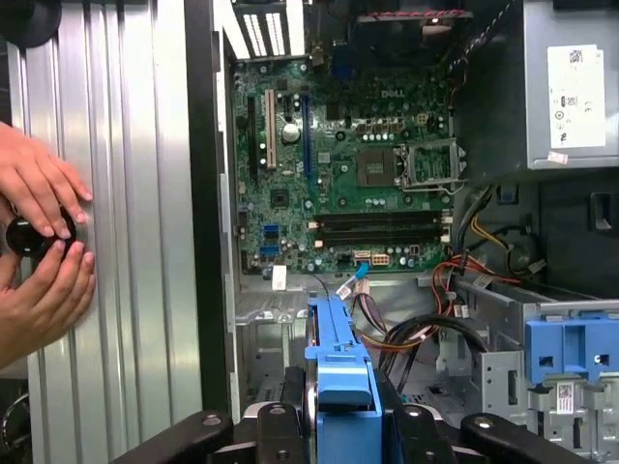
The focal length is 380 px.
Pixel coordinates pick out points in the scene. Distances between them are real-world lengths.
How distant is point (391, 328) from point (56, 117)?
1.548 feet

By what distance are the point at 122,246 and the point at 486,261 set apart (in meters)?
0.436

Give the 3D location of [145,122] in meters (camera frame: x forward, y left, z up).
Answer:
(0.453, 0.195, 0.137)

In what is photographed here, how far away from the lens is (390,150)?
0.437m

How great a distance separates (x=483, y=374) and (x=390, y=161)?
0.242m

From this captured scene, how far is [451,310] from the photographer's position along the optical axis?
423 mm

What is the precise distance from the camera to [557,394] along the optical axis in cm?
29.5

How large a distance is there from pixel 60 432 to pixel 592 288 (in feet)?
2.018

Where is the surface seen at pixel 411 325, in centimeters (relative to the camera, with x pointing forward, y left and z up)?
(40.3, -10.7, -9.3)

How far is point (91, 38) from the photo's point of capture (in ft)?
1.466

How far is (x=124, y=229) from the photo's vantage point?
0.459 m

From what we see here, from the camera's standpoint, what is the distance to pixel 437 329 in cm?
41.2

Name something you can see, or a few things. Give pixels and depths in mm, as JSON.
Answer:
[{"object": "motherboard", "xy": [338, 184], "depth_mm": 440}]

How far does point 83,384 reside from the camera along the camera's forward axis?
1.522 ft

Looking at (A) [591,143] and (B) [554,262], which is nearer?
(A) [591,143]

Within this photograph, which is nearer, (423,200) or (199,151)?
(199,151)

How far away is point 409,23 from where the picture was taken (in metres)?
0.301

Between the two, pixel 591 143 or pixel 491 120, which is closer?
pixel 591 143
